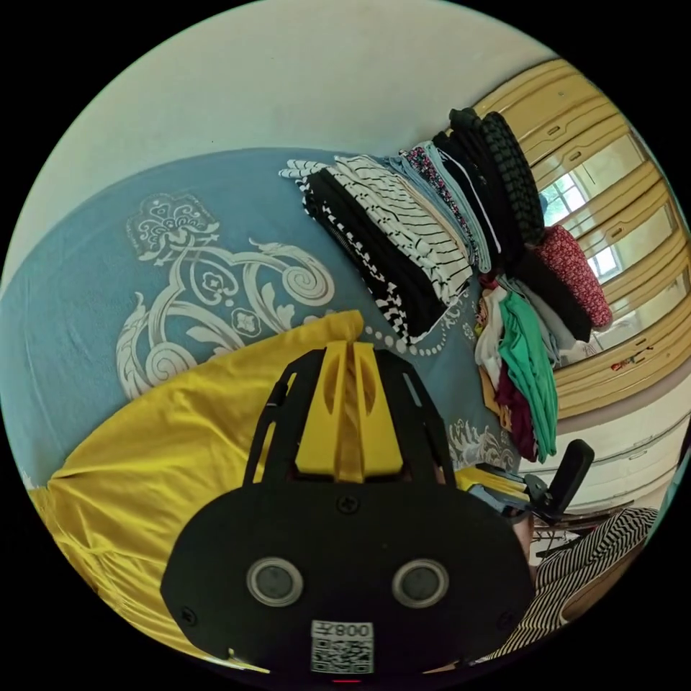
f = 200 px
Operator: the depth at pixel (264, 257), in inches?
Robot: 11.2
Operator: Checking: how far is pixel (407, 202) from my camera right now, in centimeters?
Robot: 49.1
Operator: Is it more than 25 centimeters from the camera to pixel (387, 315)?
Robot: yes
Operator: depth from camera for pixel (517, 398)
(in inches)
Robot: 17.2
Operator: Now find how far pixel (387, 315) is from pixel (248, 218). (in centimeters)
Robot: 31.4
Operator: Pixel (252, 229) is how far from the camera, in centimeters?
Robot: 28.6
